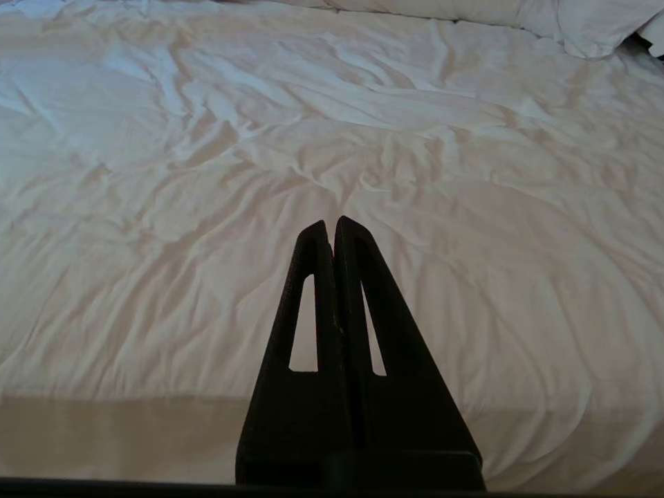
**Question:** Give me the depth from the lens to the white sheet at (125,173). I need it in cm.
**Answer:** Looks like 54.9 cm.

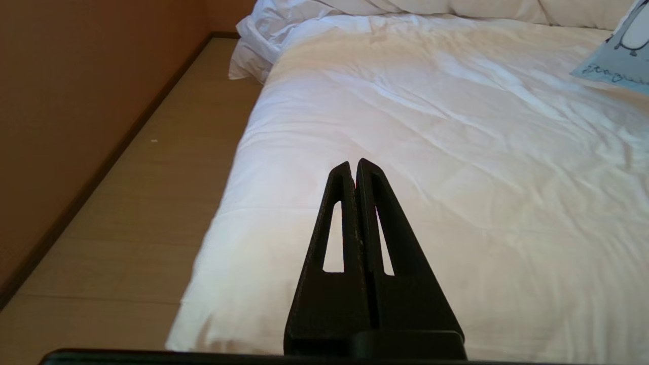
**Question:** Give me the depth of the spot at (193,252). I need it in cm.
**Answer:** Looks like 106.6 cm.

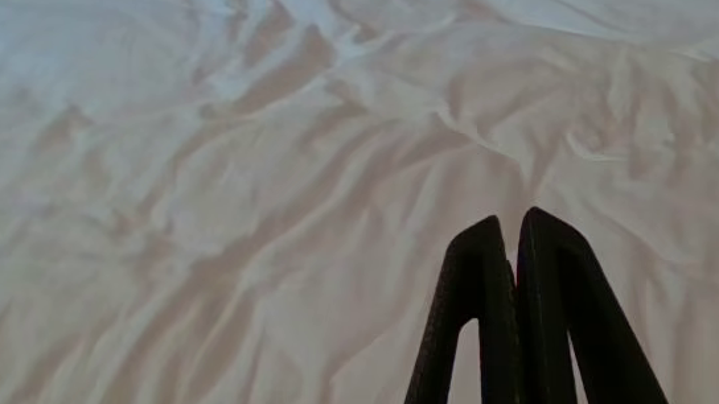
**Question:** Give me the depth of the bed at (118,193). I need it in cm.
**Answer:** Looks like 53.3 cm.

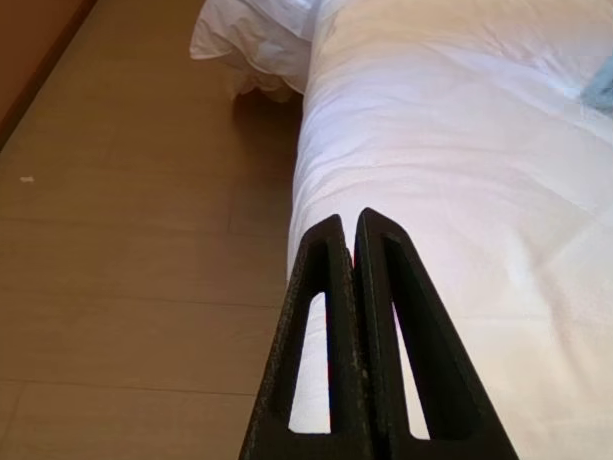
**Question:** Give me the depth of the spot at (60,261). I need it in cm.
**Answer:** Looks like 127.5 cm.

